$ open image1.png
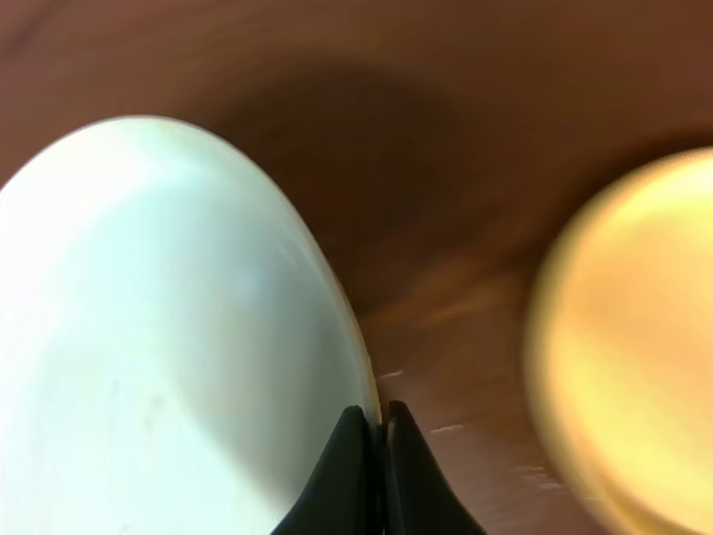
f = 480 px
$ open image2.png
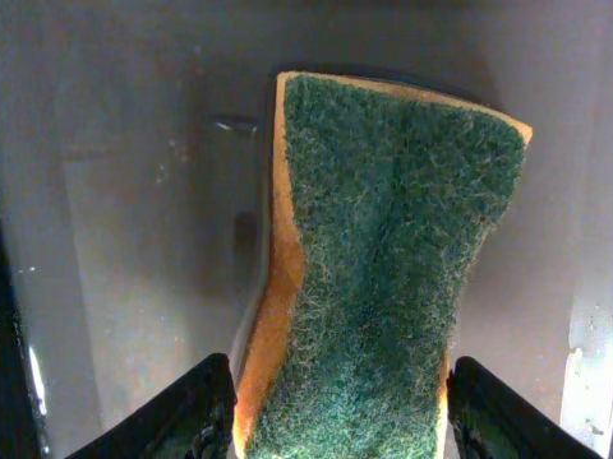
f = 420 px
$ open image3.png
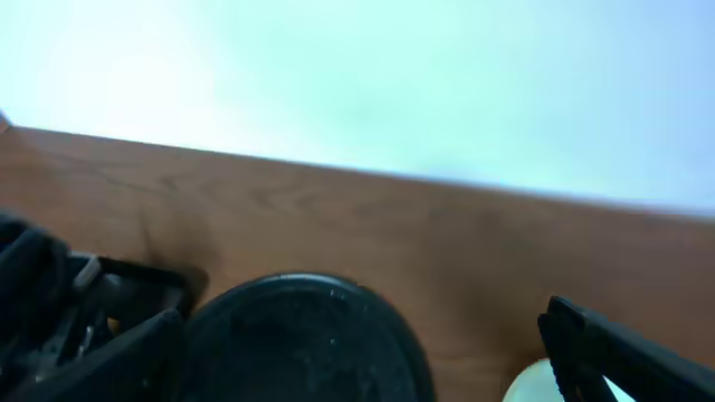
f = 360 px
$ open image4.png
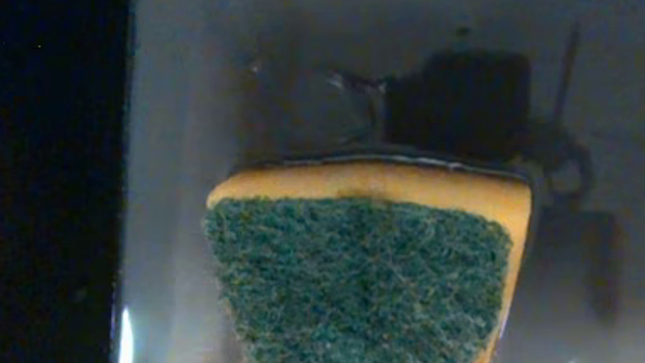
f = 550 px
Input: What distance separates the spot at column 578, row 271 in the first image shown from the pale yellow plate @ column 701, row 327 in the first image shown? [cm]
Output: I get 5.9 centimeters.
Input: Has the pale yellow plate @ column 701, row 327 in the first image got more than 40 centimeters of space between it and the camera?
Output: No.
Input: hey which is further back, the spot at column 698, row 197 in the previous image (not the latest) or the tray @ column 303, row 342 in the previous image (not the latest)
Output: I think the spot at column 698, row 197 in the previous image (not the latest).
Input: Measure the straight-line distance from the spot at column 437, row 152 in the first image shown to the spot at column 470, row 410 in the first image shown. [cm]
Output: Best guess: 13.2 centimeters.
